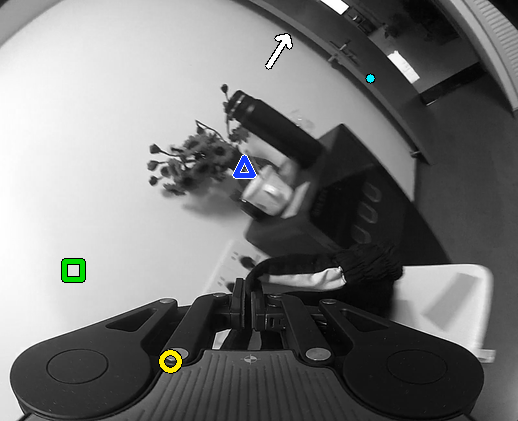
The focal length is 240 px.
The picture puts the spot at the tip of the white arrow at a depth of 91.0 centimeters.
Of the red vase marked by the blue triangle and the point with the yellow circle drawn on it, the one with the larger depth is the red vase marked by the blue triangle.
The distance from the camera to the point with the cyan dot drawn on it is 98.3 centimeters.
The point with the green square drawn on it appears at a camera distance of 52.8 centimeters.
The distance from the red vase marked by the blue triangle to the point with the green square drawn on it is 54.6 centimeters.
